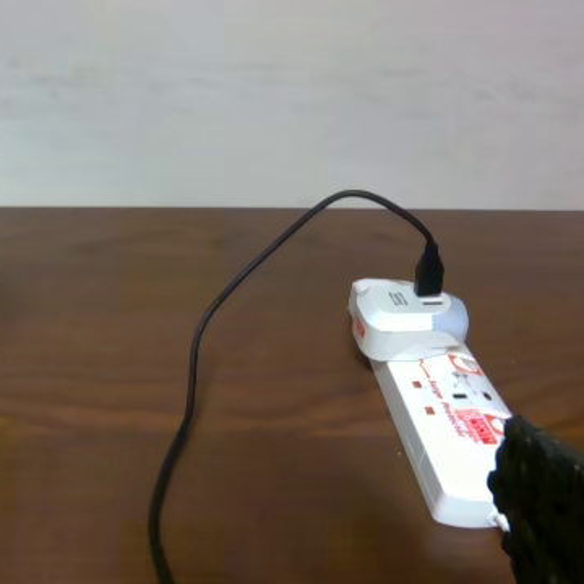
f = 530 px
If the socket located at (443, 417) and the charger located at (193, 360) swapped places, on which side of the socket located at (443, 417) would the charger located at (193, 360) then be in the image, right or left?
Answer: Right.
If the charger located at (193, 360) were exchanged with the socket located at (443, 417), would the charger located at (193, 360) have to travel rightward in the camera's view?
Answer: Yes.
